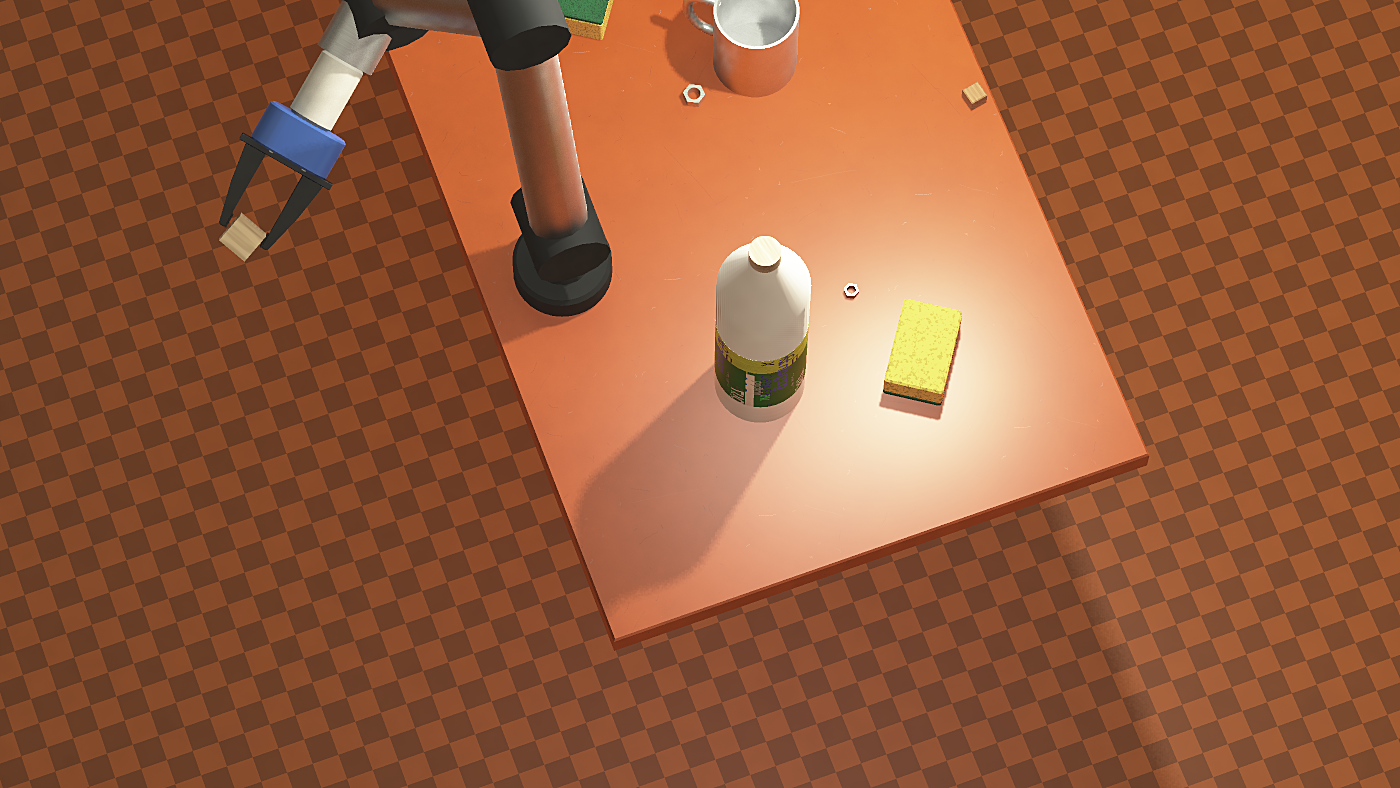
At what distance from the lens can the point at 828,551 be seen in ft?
15.198

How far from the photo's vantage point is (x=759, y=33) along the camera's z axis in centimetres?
483.5

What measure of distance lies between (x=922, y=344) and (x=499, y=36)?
2.310 feet

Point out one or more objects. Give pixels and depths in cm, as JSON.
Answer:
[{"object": "block", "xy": [242, 236], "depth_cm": 439.4}, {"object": "bottle", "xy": [761, 330], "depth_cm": 447.0}]

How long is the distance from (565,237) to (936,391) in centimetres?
39.0

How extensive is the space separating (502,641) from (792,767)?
14.05 inches

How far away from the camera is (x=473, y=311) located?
559.8cm

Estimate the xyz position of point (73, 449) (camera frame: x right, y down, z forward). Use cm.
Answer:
(-71.5, 6.3, 553.1)

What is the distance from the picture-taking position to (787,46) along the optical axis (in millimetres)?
4737

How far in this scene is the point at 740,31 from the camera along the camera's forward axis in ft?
15.867

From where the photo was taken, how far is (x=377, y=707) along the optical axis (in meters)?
5.416

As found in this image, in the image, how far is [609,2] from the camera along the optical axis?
482.2 centimetres

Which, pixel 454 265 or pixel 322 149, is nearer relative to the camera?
pixel 322 149

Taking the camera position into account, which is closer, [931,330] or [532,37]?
[532,37]

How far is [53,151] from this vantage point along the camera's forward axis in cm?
567.2

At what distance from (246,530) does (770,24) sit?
1.024 meters

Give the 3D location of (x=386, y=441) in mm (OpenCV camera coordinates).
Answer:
(-358, 54, 5536)

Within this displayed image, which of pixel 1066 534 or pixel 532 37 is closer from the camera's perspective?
pixel 532 37
